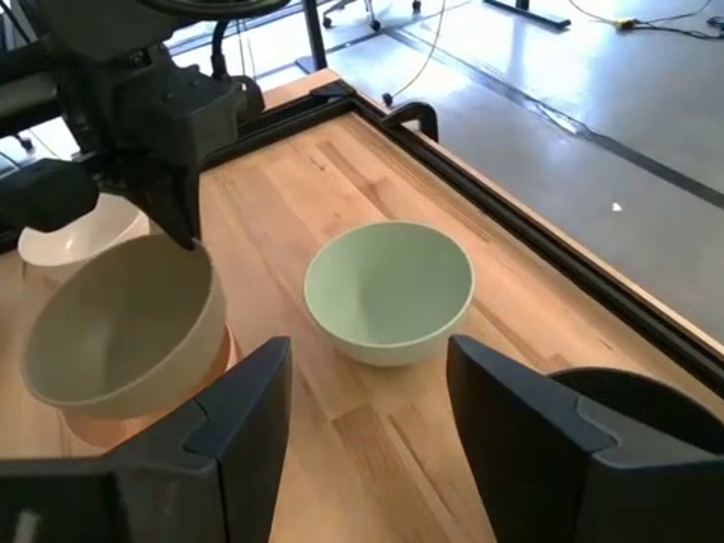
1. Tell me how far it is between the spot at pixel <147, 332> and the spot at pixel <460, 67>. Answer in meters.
~2.824 m
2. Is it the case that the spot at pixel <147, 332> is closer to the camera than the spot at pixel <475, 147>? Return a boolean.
True
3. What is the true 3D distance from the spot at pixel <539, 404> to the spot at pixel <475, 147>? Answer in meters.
I get 2.302 m.
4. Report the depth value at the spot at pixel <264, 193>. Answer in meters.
About 0.679 m from the camera.
